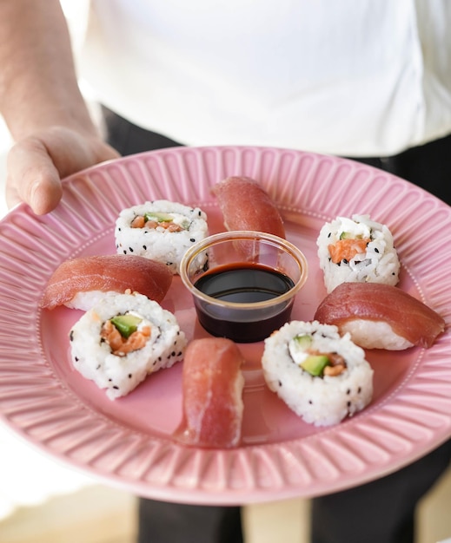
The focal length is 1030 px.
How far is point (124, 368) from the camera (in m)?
0.442
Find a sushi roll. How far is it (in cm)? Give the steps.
Location: (125, 342)
Endpoints: (72, 358), (178, 326)
Size in the image = √((178 − 72)² + (358 − 326)²) = 111 px
True size ≈ 4.9 cm
Depth = focal length × true size ÷ size in the image = 1030 × 4.9 ÷ 111 = 45.5 cm
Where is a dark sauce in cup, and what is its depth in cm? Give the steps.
Location: (243, 293)
Endpoints: (195, 304), (292, 298)
Size in the image = √((292 − 195)² + (304 − 298)²) = 97 px
True size ≈ 4.5 cm
Depth = focal length × true size ÷ size in the image = 1030 × 4.5 ÷ 97 = 47.8 cm
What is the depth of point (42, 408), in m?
0.426
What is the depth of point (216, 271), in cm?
49.7
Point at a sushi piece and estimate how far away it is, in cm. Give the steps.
Location: (104, 280)
Endpoints: (45, 287), (170, 273)
Size in the image = √((170 − 45)² + (287 − 273)²) = 126 px
True size ≈ 5.9 cm
Depth = focal length × true size ÷ size in the image = 1030 × 5.9 ÷ 126 = 48.2 cm
